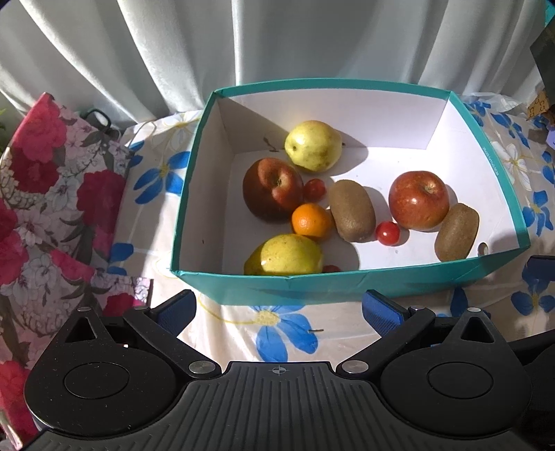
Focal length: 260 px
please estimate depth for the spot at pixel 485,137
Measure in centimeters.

Roughly 19.0 centimeters from the viewpoint.

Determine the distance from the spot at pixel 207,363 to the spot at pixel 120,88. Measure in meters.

~0.448 meters

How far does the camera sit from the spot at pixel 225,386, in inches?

That's 2.1 inches.

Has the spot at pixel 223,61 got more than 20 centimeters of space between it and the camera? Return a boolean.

true

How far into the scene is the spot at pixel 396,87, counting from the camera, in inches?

Estimated at 9.3 inches.

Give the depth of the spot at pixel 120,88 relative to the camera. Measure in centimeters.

Approximately 32.6 centimeters.

